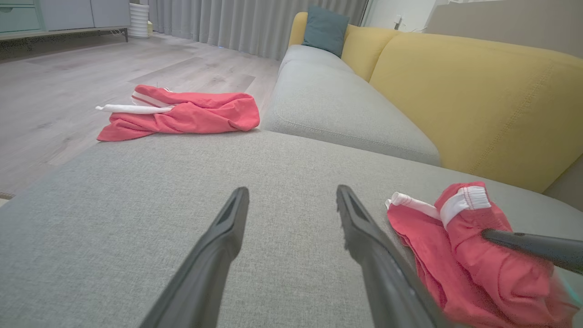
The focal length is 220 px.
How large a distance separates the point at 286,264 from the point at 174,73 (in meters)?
2.081

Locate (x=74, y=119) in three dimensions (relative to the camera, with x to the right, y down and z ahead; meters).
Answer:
(-0.997, -0.253, 0.973)

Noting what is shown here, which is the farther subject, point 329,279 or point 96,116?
point 96,116

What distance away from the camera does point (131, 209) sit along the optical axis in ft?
0.730

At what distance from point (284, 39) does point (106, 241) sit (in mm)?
3731

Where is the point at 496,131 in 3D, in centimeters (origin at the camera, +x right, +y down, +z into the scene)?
(55.3, -11.6, 57.8)

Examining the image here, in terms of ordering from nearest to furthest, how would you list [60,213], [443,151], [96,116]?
[60,213]
[443,151]
[96,116]

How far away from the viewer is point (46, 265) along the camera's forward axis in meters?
0.166

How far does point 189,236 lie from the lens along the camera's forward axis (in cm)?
21.0

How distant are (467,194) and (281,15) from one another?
372.0 cm

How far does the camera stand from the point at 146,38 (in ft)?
8.900

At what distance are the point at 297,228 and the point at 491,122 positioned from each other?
0.670 metres

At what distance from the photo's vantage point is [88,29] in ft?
6.027

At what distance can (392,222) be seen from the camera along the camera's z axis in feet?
0.856

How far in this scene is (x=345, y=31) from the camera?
96.38 inches

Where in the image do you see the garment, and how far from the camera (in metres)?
(456, 259), 0.219 metres

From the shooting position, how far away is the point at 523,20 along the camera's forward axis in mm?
818

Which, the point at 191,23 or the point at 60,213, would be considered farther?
the point at 191,23
